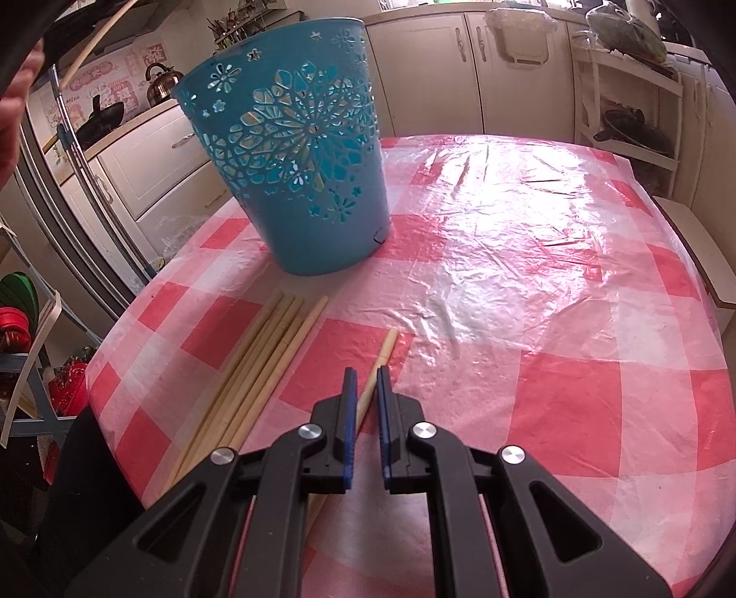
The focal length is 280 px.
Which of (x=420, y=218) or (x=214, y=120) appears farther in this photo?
(x=420, y=218)

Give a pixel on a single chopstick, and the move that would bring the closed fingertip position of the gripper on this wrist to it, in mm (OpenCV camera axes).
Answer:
(379,363), offset (4, -10, 7)

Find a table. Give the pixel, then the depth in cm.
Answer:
[528, 257], 15.8 cm

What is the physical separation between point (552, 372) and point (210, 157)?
218 mm

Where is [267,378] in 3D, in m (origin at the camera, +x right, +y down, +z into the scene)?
(-0.055, 0.039, 0.146)

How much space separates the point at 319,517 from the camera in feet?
0.30

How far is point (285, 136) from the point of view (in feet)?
0.39

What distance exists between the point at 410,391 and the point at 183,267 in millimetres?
281

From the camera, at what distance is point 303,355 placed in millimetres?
152

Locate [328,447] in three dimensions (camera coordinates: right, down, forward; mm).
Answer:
(-12, 42, 77)

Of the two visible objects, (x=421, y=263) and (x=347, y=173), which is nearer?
(x=347, y=173)

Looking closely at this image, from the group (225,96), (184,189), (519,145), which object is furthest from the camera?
(184,189)

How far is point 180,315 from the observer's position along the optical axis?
20.8cm

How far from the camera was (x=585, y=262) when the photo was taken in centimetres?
14.1

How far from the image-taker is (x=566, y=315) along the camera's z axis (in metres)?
0.12

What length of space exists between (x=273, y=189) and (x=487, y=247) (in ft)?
0.45

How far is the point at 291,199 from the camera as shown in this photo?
148 mm

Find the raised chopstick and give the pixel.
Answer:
(94, 44)

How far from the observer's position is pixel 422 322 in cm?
14.8

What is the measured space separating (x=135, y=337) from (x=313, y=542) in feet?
0.81
